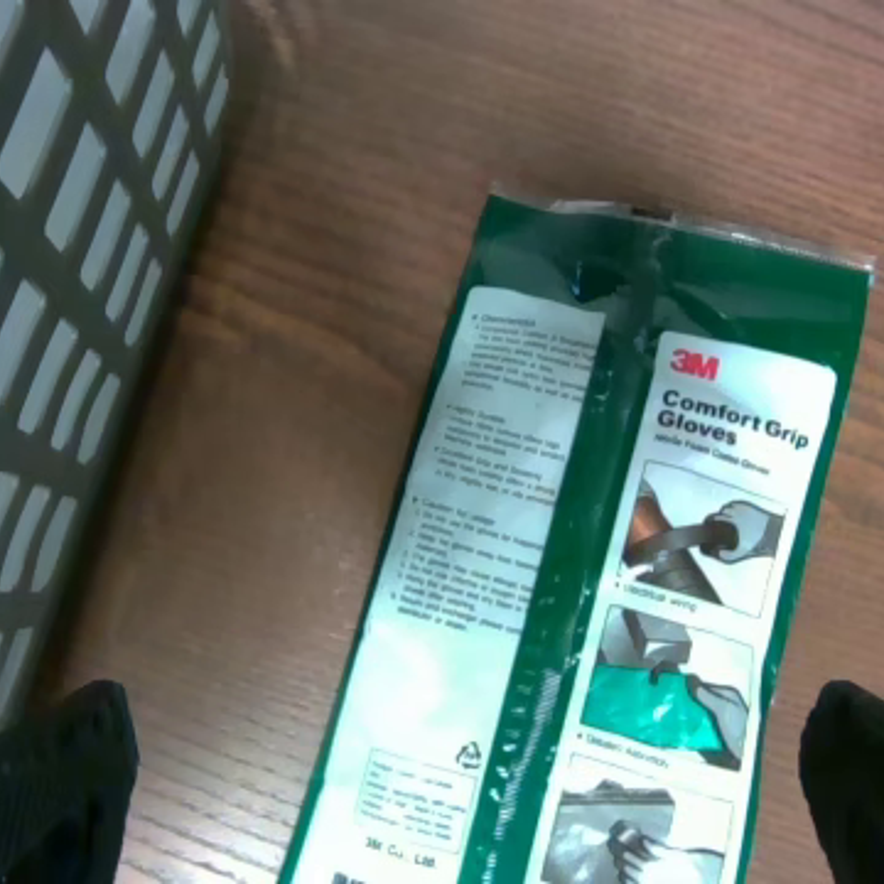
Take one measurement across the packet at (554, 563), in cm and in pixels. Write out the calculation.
Real size ≈ 13.3 cm
Endpoints: (392, 528), (792, 615)
Apparent size = √((792 − 392)² + (615 − 528)²) = 409 px
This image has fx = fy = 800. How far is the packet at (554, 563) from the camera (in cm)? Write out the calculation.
Distance = focal length × real size ÷ apparent size = 800 × 13.3 ÷ 409 = 26.0 cm
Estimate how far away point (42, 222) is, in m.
0.154
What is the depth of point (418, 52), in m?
0.315
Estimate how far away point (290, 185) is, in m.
0.298
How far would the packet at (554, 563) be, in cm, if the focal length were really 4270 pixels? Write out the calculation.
Distance = focal length × real size ÷ apparent size = 4270 × 13.3 ÷ 409 = 138.9 cm
